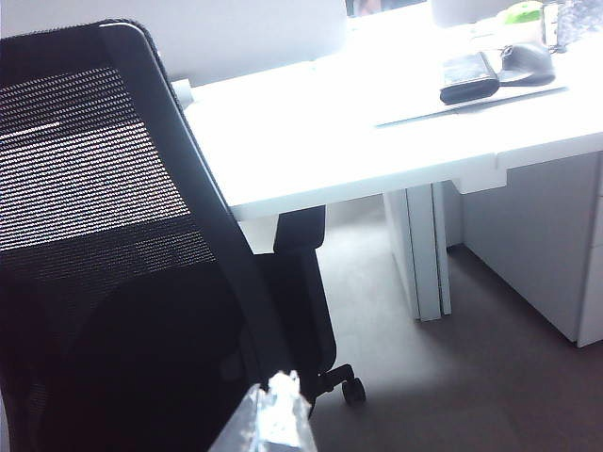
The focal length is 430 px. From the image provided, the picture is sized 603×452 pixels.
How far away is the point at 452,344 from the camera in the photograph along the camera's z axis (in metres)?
1.270

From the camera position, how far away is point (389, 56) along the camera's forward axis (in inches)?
43.39

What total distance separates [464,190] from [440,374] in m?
0.808

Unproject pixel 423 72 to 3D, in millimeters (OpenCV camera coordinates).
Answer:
(232, -302, 855)

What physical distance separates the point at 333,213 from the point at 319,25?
3.594ft

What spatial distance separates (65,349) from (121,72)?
433mm

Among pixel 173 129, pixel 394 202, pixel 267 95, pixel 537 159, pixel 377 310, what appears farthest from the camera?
pixel 377 310

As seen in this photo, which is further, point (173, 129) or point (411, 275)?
point (411, 275)

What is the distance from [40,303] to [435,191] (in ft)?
3.051

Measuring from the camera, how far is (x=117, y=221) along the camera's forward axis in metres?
0.494

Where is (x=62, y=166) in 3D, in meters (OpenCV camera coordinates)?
(-0.246, -0.059, 0.435)

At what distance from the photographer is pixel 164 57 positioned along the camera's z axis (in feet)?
3.616

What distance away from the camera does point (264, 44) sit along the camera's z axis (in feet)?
3.611

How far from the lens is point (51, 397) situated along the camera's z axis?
64.2 centimetres

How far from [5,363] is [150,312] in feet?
0.831

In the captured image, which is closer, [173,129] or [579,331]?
[173,129]

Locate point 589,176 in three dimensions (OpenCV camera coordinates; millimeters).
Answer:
(610, -104, 930)

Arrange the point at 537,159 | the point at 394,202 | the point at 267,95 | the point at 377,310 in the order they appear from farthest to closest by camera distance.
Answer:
the point at 377,310
the point at 394,202
the point at 267,95
the point at 537,159

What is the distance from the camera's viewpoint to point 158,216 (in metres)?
0.491

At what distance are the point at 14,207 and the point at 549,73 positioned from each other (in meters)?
0.729

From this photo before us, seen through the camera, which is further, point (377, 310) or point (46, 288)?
point (377, 310)

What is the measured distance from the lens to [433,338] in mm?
1303

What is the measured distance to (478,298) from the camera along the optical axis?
4.610 ft
